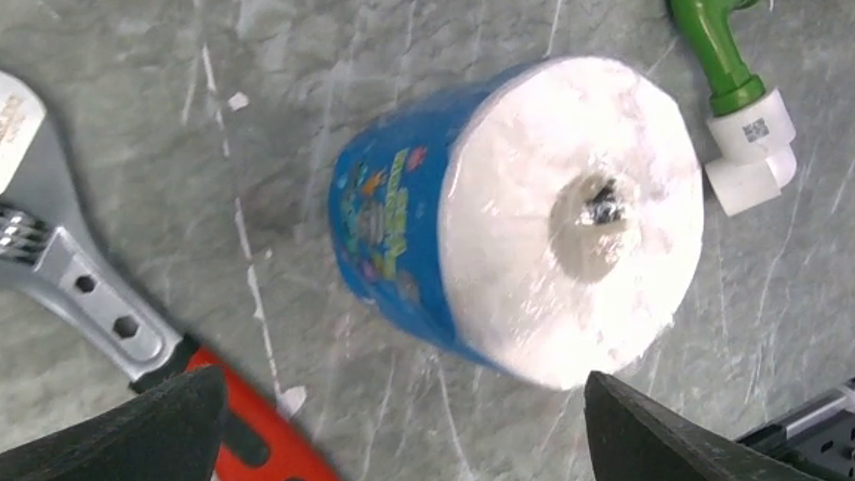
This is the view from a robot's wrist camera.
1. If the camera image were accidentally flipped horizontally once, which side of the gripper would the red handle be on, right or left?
right
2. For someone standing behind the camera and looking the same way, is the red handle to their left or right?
left
